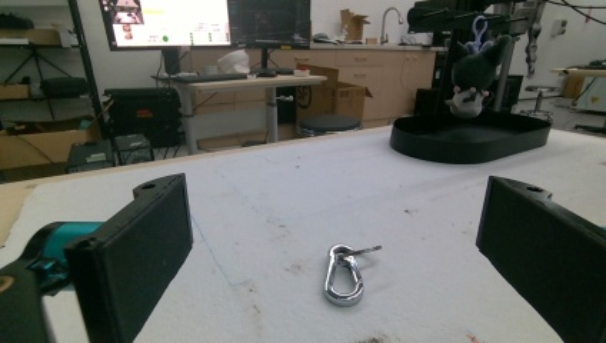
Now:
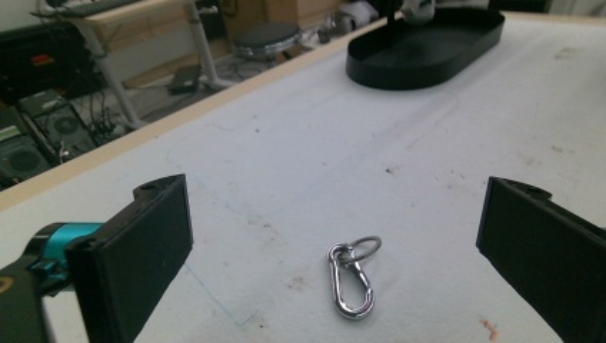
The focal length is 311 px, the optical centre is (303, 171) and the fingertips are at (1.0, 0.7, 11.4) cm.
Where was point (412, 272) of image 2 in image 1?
[407, 284]
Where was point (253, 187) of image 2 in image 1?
[280, 200]
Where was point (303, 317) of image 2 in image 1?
[291, 293]
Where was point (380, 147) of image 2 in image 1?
[405, 195]
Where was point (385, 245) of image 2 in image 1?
[387, 260]
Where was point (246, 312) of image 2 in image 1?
[241, 278]
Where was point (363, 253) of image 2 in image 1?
[364, 263]
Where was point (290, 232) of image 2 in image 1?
[302, 234]
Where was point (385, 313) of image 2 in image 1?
[370, 308]
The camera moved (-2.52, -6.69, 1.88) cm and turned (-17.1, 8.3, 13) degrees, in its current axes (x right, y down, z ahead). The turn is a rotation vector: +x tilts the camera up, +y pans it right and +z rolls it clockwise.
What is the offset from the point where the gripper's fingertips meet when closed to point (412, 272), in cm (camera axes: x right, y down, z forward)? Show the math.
Match in image 1: (407, 284)
Lens distortion: small
With the camera's turn undone = (407, 284) rotated by (17.1, -8.3, -13) degrees = (366, 166)
Parallax in y = 166 - 272 = -106 px
Pixels from centre = 166 - 171 = -5 px
Depth = (focal length · move down - pixels from centre · move ahead) / parallax = (311 · (-6.69) - (-5) · 1.88) / (-106) = (-2080.59 - (-9.4)) / (-106) = -2071.19 / (-106) = 19.5 cm
Right of the camera = (x - centre x) · depth / focal length = (412 - 303) · 19.5 / 311 = 6.8 cm
Down from the camera = (y - centre y) · depth / focal length = (272 - 171) · 19.5 / 311 = 6.3 cm
From the fingertips = (right, down, depth) - fingertips = (6.8, 6.3, 19.5) - (1.0, 0.7, 11.4) = (5.8, 5.6, 8.1) cm
Between the fingers? no
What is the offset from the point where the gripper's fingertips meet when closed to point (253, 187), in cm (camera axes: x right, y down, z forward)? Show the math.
Match in image 1: (280, 200)
Lens distortion: small
With the camera's turn undone = (280, 200) rotated by (17.1, -8.3, -13) degrees = (230, 116)
Parallax in y = 116 - 187 = -71 px
Pixels from centre = 116 - 171 = -55 px
Depth = (focal length · move down - pixels from centre · move ahead) / parallax = (311 · (-6.69) - (-55) · 1.88) / (-71) = (-2080.59 - (-103.4)) / (-71) = -1977.19 / (-71) = 27.8 cm
Right of the camera = (x - centre x) · depth / focal length = (253 - 303) · 27.8 / 311 = -4.5 cm
Down from the camera = (y - centre y) · depth / focal length = (187 - 171) · 27.8 / 311 = 1.4 cm
From the fingertips = (right, down, depth) - fingertips = (-4.5, 1.4, 27.8) - (1.0, 0.7, 11.4) = (-5.5, 0.7, 16.4) cm
Between the fingers? no
